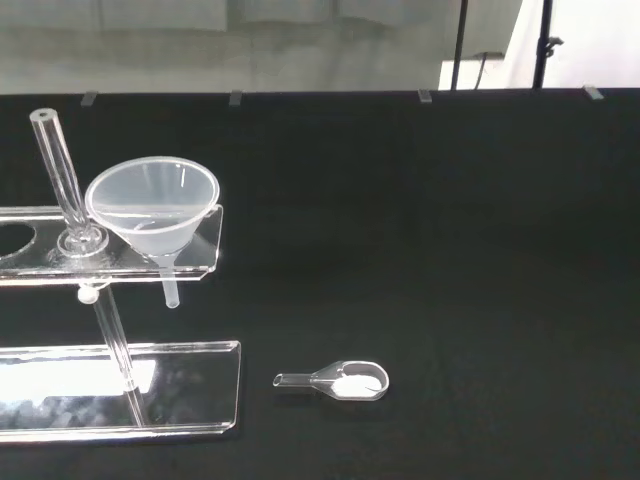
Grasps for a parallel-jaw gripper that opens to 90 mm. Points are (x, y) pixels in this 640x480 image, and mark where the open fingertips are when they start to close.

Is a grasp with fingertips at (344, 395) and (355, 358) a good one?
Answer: Yes

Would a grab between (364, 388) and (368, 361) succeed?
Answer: Yes

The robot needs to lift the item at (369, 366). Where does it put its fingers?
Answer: [[347, 393], [352, 360]]

